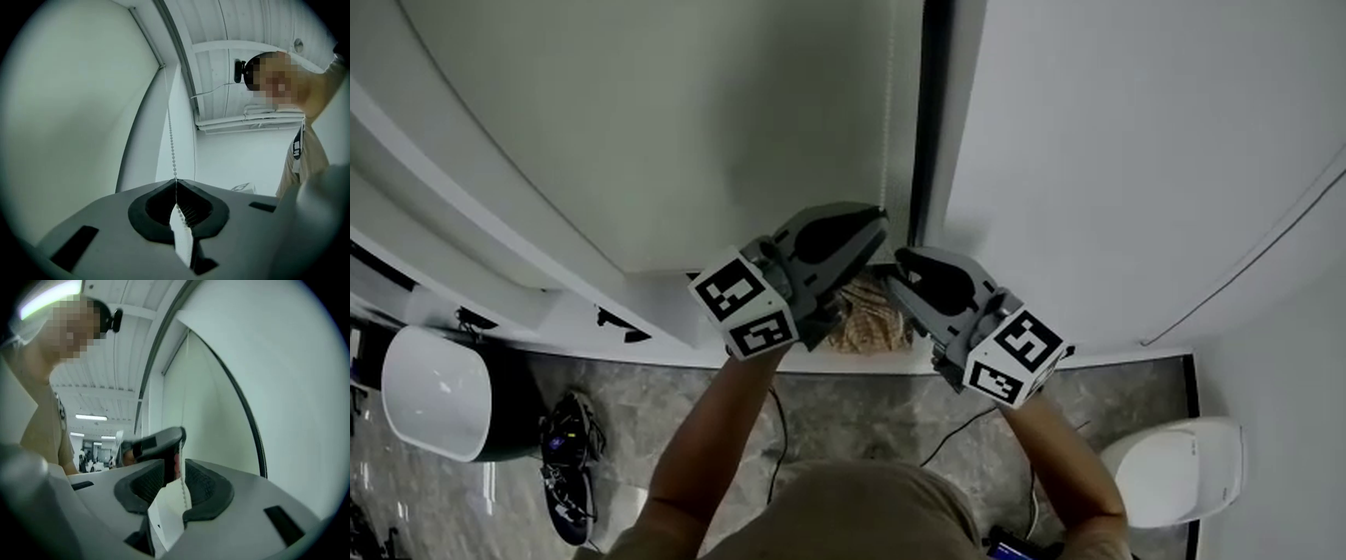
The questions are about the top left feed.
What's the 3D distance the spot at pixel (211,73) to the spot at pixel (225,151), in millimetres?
Around 1517 mm.
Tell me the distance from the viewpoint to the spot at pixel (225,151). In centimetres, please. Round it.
Around 162 cm.
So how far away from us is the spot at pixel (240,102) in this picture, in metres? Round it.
Around 1.41 m.
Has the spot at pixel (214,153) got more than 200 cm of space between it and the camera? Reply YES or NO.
NO.
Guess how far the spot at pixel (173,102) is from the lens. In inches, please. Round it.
Around 17 in.
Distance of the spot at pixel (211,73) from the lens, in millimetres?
Around 1052 mm.
